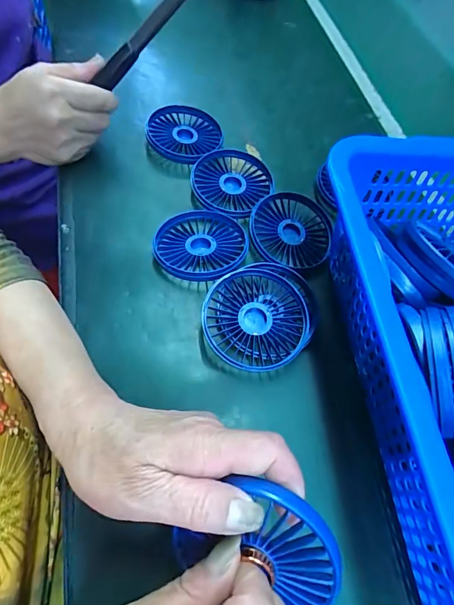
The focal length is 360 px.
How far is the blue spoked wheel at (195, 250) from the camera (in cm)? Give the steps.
Edge pixels: (153, 246), (248, 246)
Physical span ~ 9.0 cm
Span in pixels = 248 - 153 = 95 px
Depth = focal length * physical span / span in pixels = 360 * 9.0 / 95 = 34.1 cm
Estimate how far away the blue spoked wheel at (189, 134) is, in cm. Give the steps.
Edge pixels: (145, 134), (222, 134)
Physical span ~ 8.9 cm
Span in pixels = 222 - 145 = 77 px
Depth = focal length * physical span / span in pixels = 360 * 8.9 / 77 = 41.6 cm
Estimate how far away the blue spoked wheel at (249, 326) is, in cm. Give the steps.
Edge pixels: (201, 322), (310, 322)
Physical span ~ 9.4 cm
Span in pixels = 310 - 201 = 109 px
Depth = focal length * physical span / span in pixels = 360 * 9.4 / 109 = 31.0 cm
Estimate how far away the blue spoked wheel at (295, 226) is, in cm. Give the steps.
Edge pixels: (248, 230), (332, 230)
Physical span ~ 8.6 cm
Span in pixels = 332 - 248 = 84 px
Depth = focal length * physical span / span in pixels = 360 * 8.6 / 84 = 36.9 cm
